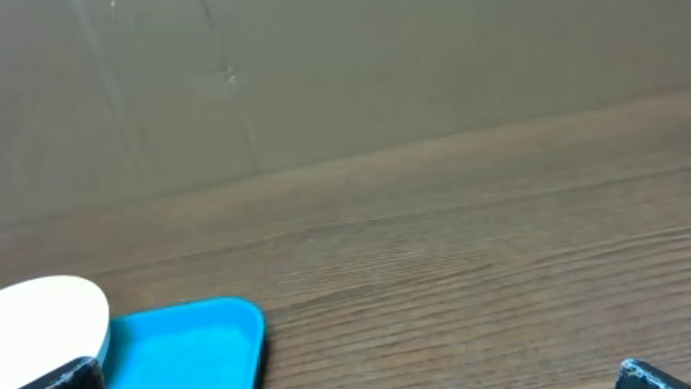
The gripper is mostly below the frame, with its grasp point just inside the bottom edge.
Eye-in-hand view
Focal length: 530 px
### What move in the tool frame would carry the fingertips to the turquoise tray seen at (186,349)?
125 mm left, 190 mm down and 228 mm forward

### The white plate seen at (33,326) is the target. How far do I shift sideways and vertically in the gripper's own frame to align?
262 mm left and 202 mm down

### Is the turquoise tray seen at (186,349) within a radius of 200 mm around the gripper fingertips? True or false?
false

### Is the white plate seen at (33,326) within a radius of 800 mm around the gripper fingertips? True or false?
true

